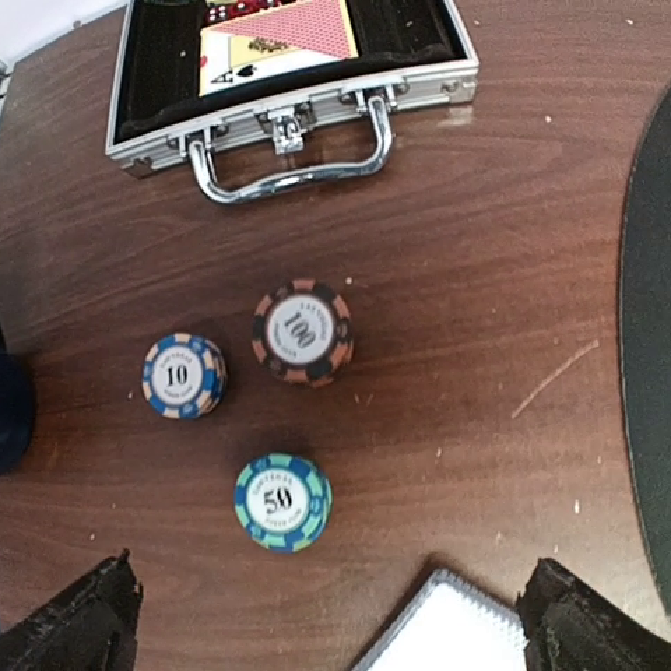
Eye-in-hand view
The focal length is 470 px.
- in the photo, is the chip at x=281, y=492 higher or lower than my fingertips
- higher
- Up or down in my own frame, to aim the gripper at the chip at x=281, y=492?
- down
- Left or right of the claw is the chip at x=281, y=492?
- left
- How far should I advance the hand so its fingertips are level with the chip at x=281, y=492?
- 0.09 m
